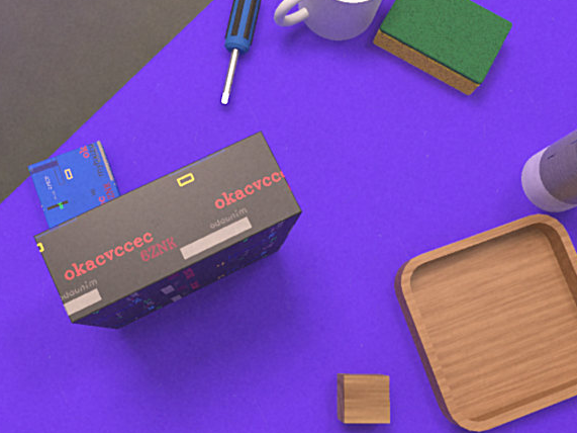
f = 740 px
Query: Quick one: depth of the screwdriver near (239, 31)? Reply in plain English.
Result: Looks like 68.6cm.
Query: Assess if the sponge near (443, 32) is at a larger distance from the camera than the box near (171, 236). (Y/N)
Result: Y
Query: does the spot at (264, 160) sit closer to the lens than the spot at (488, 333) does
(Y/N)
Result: Y
